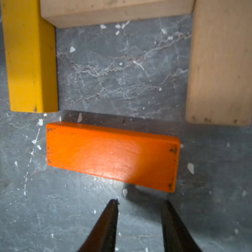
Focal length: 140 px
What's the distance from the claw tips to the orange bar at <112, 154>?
around 40 mm

